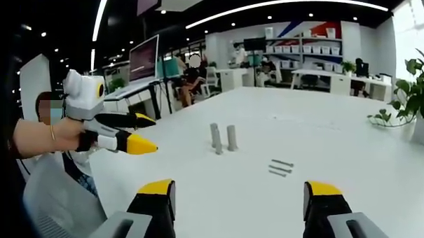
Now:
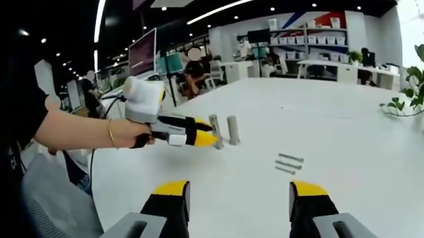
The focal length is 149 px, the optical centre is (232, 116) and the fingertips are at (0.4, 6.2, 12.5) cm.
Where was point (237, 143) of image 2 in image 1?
[235, 149]
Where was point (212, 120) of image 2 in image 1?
[213, 128]
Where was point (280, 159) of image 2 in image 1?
[273, 164]
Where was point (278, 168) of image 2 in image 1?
[271, 171]
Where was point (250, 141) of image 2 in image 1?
[247, 148]
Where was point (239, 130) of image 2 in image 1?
[237, 138]
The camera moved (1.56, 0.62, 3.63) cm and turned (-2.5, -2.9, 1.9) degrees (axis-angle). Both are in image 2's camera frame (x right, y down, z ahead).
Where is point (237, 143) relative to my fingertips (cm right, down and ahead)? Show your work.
In image 1: (235, 149)
Lens distortion: small
With the camera's turn undone = (235, 149) rotated by (2.5, 2.9, -1.9) degrees = (243, 142)
Shift in x = 243 - 237 = 6 px, too small to triangulate
Depth by eye ≈ 33.3 cm
Right of the camera = (x - centre x) × depth / focal length = (237 - 232) × 33.3 / 149 = 1.1 cm
Down from the camera = (y - centre y) × depth / focal length = (143 - 116) × 33.3 / 149 = 6.0 cm
Offset = (right, down, depth) - fingertips = (1.1, 6.0, 33.3) - (0.4, 6.2, 12.5) = (0.7, -0.2, 20.8) cm
Between the fingers? no
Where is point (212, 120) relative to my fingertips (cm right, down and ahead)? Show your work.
In image 1: (213, 128)
Lens distortion: small
With the camera's turn undone = (213, 128) rotated by (2.5, 2.9, -1.9) degrees = (221, 122)
Shift in x = 221 - 212 = 9 px, too small to triangulate
Depth by eye ≈ 33.5 cm
Right of the camera = (x - centre x) × depth / focal length = (212 - 232) × 33.5 / 149 = -4.5 cm
Down from the camera = (y - centre y) × depth / focal length = (120 - 116) × 33.5 / 149 = 0.9 cm
Offset = (right, down, depth) - fingertips = (-4.5, 0.9, 33.5) - (0.4, 6.2, 12.5) = (-4.9, -5.3, 21.0) cm
Between the fingers? no
